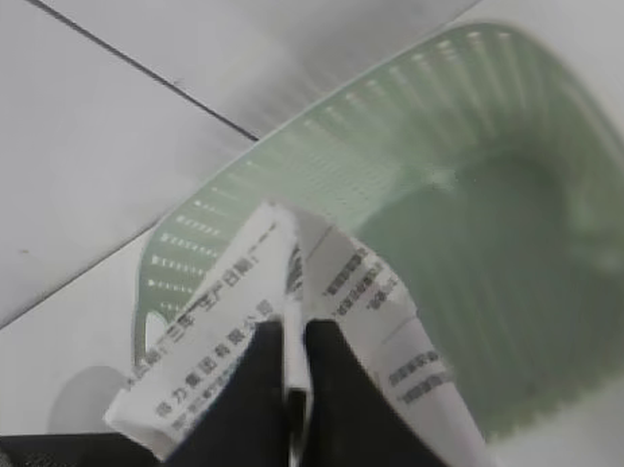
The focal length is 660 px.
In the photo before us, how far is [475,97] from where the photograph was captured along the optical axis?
295 millimetres

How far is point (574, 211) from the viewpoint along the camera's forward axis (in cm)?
29.6

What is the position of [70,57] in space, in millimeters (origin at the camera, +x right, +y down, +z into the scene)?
(-103, -75, 282)

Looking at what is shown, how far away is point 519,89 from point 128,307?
10.57 inches

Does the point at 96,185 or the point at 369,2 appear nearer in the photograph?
the point at 369,2

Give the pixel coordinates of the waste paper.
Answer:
[345, 300]

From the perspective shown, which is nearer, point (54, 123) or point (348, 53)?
point (54, 123)

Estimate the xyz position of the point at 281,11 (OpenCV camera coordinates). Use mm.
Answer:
(-14, -102, 304)

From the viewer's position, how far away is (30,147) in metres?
0.33

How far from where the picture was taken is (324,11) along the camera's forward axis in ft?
1.03

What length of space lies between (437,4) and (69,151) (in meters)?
0.20

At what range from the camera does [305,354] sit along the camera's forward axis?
4.11 inches

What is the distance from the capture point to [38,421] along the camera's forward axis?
1.446 ft

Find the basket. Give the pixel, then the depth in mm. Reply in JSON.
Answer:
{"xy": [572, 179], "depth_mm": 296}

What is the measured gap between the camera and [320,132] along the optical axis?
308 millimetres

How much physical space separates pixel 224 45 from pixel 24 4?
8.9cm

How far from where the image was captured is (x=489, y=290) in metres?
0.31

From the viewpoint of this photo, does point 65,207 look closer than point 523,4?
No

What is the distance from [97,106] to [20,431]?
250mm
